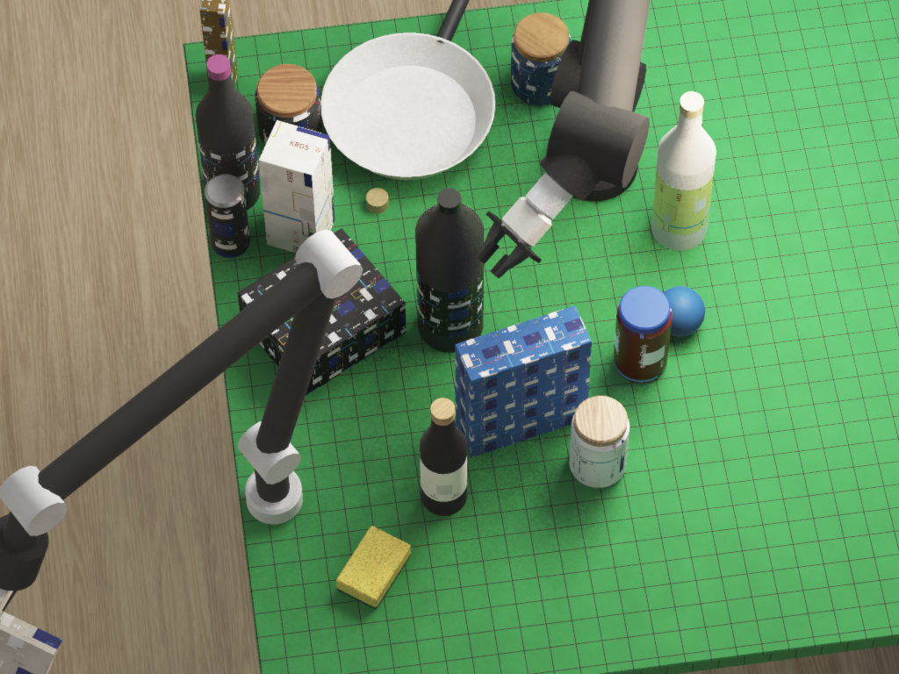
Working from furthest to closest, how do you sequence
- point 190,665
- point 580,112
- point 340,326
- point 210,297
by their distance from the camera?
1. point 210,297
2. point 190,665
3. point 340,326
4. point 580,112

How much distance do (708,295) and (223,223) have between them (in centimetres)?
65.7

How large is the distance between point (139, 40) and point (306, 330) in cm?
190.8

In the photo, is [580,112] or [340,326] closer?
[580,112]

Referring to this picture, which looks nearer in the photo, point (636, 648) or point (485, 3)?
point (636, 648)

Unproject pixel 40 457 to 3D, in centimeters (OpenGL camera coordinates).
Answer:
(-66.1, -19.5, -536.6)

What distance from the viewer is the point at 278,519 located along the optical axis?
4.272 metres

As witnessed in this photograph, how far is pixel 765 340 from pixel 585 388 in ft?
0.940

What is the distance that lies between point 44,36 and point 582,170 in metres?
1.952

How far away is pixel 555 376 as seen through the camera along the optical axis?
4.230 meters

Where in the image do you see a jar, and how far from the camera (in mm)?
[287,99], 4498 mm

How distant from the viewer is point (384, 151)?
15.001 feet

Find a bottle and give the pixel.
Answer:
(443,462)

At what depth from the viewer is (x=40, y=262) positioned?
5.554 meters

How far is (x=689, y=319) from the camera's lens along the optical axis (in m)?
4.376

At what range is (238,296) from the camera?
4.379 meters

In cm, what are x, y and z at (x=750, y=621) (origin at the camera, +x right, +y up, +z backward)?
(38.1, -36.1, -421.1)

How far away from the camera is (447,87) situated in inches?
182.12

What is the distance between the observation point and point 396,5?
581.9cm
